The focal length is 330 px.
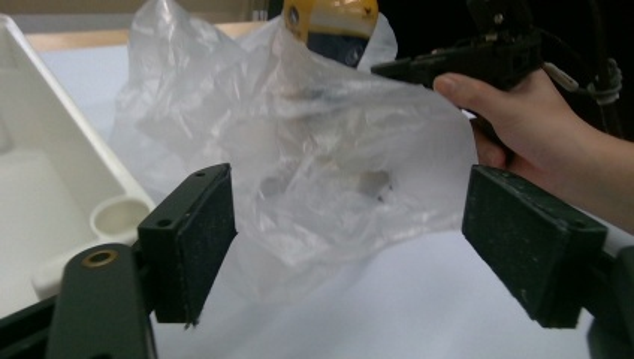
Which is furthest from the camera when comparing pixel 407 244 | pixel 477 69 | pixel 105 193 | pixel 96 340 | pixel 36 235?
pixel 477 69

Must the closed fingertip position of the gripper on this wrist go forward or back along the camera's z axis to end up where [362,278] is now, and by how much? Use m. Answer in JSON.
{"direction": "forward", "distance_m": 0.082}

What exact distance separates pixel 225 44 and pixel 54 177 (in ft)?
0.446

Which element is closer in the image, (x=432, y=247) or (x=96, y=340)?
(x=96, y=340)

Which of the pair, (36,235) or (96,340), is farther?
(36,235)

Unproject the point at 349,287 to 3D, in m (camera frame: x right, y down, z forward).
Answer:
(0.019, 0.063, 0.189)

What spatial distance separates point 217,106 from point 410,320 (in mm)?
161

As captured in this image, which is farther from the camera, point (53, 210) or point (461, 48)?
point (461, 48)

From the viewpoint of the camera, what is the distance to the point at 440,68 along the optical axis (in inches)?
10.51

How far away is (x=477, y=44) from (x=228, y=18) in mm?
1760

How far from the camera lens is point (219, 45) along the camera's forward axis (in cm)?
19.1

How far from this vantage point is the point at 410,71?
276mm

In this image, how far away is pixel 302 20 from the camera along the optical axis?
19.2cm

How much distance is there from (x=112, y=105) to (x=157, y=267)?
10.57 inches

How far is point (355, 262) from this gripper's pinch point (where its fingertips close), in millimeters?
101

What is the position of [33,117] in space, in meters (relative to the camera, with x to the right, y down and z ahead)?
(-0.176, -0.039, 0.199)

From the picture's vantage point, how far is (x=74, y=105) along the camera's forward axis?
137 millimetres

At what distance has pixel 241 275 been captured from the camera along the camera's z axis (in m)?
0.173

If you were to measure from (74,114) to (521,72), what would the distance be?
28.3 centimetres

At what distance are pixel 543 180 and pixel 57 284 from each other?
302 mm

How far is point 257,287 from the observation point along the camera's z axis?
0.174 meters

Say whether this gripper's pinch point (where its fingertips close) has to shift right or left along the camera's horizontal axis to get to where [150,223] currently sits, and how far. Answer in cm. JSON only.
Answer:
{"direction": "left", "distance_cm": 4.4}

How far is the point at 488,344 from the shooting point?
0.180 m

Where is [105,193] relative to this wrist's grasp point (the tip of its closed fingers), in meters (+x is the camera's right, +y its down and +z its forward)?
(-0.094, -0.002, 0.016)

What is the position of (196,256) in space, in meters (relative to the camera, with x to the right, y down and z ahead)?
(-0.027, 0.017, 0.074)

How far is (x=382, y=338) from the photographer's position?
0.171m

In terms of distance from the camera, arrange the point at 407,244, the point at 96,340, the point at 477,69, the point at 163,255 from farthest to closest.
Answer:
the point at 477,69 → the point at 407,244 → the point at 163,255 → the point at 96,340
